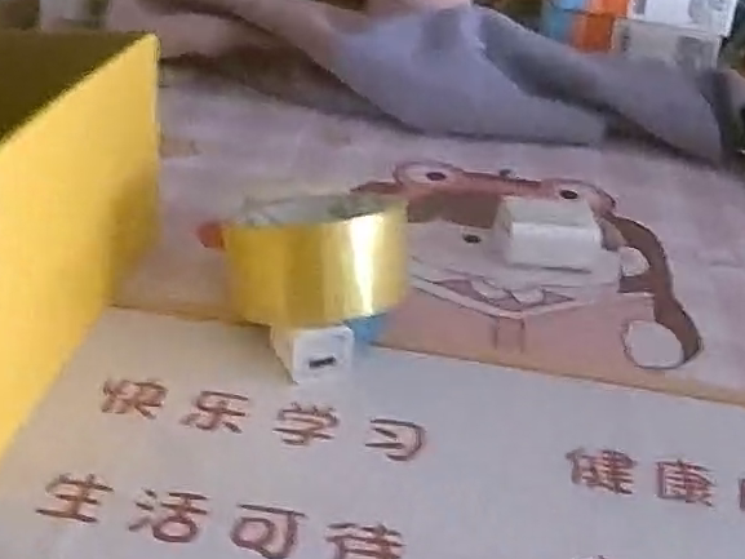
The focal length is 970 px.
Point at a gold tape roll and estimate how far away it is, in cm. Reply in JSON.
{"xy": [313, 262], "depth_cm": 39.4}
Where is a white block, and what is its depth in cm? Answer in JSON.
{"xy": [544, 227], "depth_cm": 49.7}
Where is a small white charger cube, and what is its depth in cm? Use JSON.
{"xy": [313, 350], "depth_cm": 41.0}
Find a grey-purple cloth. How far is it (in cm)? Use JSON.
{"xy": [484, 74], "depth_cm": 63.0}
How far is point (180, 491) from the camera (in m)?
0.360
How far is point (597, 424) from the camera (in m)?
0.406
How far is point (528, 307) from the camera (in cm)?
47.8
